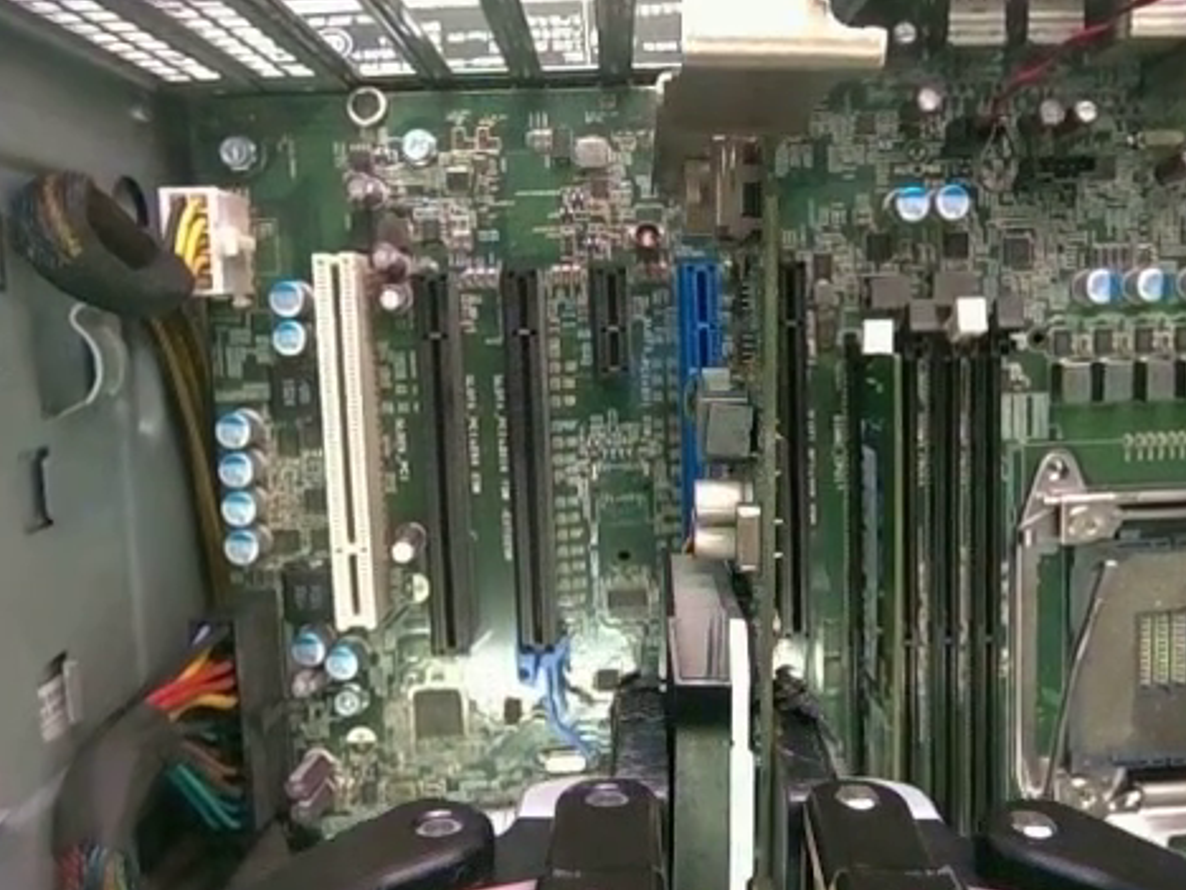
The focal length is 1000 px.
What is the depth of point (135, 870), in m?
0.178
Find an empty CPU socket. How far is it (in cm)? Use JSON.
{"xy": [1169, 652], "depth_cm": 25.1}
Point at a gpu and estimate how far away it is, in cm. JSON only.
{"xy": [708, 660], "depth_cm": 13.5}
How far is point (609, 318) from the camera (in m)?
0.230
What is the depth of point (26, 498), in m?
0.175
